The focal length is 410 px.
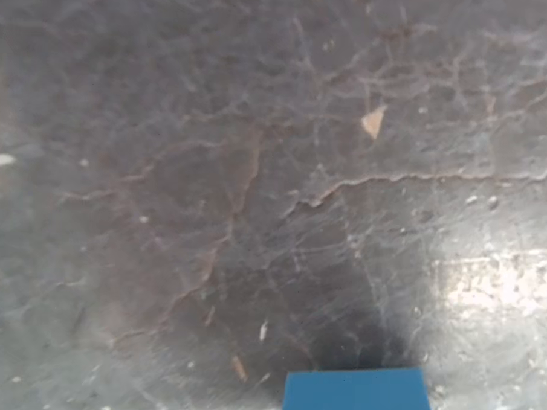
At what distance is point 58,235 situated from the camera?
0.334 ft

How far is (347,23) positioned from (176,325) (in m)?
0.076

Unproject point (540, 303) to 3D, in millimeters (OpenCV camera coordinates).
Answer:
(65, 23, 87)

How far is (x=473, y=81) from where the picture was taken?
0.077m

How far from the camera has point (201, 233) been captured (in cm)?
9.6

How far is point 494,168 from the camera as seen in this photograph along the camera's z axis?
8.1 cm

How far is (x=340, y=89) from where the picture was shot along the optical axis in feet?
0.270

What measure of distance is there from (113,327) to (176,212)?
34 mm

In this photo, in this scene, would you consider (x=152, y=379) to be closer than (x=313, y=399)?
No

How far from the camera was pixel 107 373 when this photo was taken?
0.112 m

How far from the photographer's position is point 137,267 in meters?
0.101

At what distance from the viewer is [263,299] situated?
0.323ft

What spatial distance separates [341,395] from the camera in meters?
0.088

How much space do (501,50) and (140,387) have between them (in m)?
0.114

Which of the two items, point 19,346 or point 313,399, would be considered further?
point 19,346

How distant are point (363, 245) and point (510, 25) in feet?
0.169

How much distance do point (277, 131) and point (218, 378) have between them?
6.2cm

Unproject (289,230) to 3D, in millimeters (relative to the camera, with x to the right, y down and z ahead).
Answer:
(4, 6, 93)

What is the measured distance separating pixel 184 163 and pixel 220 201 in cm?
1.0

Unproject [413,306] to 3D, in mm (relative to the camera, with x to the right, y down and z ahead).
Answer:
(34, 23, 93)
